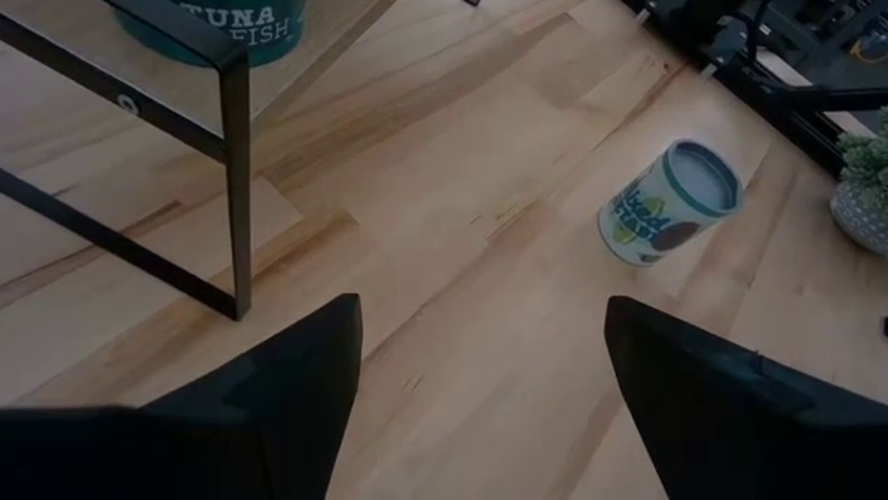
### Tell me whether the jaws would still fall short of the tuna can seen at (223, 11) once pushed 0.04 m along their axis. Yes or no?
yes

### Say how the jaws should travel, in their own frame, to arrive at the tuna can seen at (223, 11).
left: 0.078 m / up: 0.070 m / forward: 0.063 m

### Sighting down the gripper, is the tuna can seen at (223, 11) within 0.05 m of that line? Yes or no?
no

